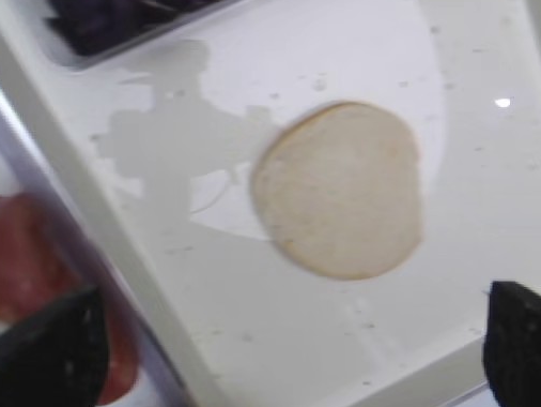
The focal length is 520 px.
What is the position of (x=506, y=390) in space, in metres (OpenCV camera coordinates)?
(0.050, 0.039, 0.109)

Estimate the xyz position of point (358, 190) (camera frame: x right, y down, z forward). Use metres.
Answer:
(0.045, -0.007, 0.266)

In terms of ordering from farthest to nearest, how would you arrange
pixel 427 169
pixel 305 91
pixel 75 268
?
pixel 427 169 → pixel 305 91 → pixel 75 268

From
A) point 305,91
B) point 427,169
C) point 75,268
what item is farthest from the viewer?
point 427,169

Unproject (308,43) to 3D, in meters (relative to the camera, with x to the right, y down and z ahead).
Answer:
(0.018, -0.075, 0.244)

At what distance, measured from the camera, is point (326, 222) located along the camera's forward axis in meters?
0.267

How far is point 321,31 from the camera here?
243mm

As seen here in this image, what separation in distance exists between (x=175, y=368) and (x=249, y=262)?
0.222 feet

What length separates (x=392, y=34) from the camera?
0.818 feet

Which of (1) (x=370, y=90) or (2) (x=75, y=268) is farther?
(1) (x=370, y=90)

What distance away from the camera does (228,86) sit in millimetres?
242

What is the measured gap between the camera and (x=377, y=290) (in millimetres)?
282

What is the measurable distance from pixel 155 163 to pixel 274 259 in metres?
0.076

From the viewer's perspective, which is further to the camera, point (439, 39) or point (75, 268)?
point (439, 39)

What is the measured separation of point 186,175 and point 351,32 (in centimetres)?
10.3

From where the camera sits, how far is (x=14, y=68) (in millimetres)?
223

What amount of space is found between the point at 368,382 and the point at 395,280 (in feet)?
0.206

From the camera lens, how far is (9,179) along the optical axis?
0.239 m

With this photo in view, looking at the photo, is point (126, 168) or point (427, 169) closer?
point (126, 168)

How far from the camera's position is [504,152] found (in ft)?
0.901

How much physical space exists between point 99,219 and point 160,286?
0.148 feet

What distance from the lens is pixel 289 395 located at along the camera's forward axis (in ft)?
0.954

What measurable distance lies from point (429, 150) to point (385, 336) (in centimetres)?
10.6
